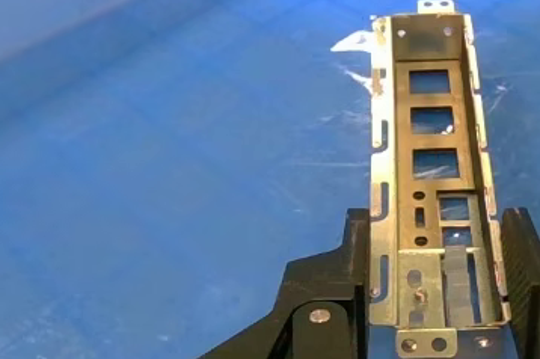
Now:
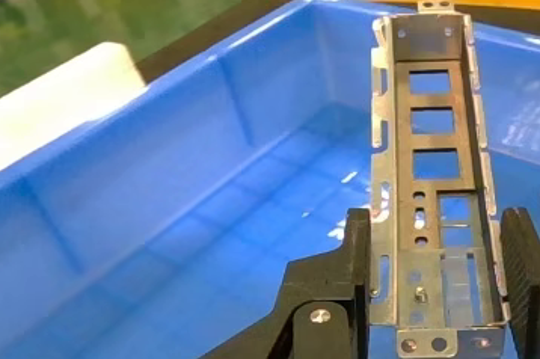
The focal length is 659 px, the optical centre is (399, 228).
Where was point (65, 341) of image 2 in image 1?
[79, 58]
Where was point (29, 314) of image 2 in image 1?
[40, 25]
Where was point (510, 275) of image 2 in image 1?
on the gripper
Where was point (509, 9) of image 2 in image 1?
out of view
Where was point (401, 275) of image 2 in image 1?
moved
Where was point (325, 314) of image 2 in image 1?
on the gripper
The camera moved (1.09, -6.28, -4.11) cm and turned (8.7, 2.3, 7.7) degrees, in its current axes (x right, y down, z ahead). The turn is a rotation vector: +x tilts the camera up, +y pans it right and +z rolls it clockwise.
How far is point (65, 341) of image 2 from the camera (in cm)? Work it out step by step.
In image 1: (79, 58)
Lens distortion: small
Corrected for the turn = (79, 58) rotated by (-8.7, -2.3, -7.7) degrees = (40, 204)
Parallax in y = 204 - 341 = -137 px
Pixels from centre = 204 - 228 = -24 px
Depth = (focal length · move down - pixels from centre · move ahead) / parallax = (659 · (-6.28) - (-24) · (-4.11)) / (-137) = (-4138.52 - 98.64) / (-137) = -4237.16 / (-137) = 30.9 cm
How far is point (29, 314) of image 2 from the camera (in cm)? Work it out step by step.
In image 1: (40, 25)
Lens distortion: small
Corrected for the turn = (40, 25) rotated by (-8.7, -2.3, -7.7) degrees = (-1, 177)
Parallax in y = 177 - 314 = -137 px
Pixels from centre = 177 - 228 = -51 px
Depth = (focal length · move down - pixels from centre · move ahead) / parallax = (659 · (-6.28) - (-51) · (-4.11)) / (-137) = (-4138.52 - 209.61) / (-137) = -4348.13 / (-137) = 31.7 cm
